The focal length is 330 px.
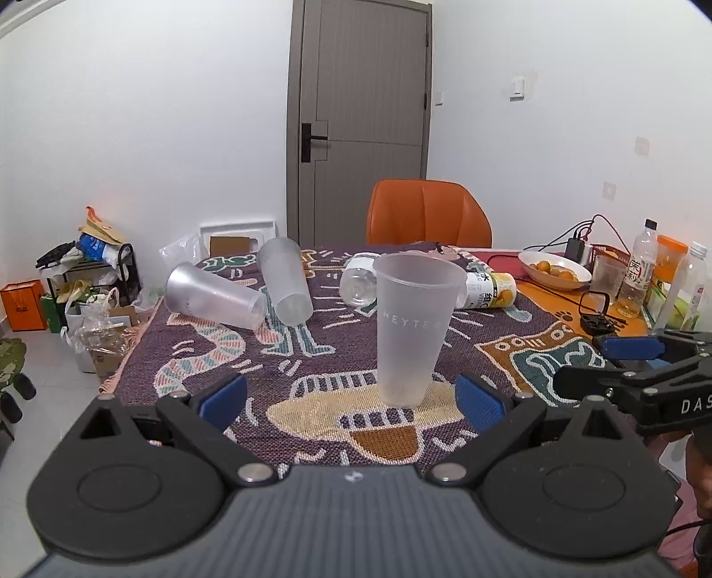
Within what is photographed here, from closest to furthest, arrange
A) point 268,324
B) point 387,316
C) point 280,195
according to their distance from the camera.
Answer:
point 387,316 → point 268,324 → point 280,195

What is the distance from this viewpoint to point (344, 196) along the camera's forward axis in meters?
1.947

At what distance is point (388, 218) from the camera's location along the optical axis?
1.040m

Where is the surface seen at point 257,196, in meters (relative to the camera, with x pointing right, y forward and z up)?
(-0.563, 1.820, 0.591)

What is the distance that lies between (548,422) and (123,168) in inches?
84.40

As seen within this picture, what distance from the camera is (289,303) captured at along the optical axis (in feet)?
1.505

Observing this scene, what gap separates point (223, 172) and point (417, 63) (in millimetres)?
1373

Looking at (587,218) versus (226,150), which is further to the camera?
(226,150)

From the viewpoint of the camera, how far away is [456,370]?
400 mm

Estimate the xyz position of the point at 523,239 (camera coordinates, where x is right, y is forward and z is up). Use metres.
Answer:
(0.712, 1.245, 0.243)

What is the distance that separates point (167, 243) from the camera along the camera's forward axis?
5.806ft

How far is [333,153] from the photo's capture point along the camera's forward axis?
181.6 cm

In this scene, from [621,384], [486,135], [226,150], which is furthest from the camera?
[226,150]

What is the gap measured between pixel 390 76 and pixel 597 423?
6.966 feet

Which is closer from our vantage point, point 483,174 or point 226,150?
point 483,174

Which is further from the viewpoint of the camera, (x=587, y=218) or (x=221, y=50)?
(x=221, y=50)

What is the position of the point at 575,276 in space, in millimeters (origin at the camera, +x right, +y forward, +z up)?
(532, 666, 51)

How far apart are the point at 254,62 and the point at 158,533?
6.707 feet

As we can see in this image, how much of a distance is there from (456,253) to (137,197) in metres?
1.798

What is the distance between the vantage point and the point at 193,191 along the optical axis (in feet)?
5.561

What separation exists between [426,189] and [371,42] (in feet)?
4.048

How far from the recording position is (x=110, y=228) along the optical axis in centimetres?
153.9

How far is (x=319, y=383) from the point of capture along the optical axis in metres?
0.370
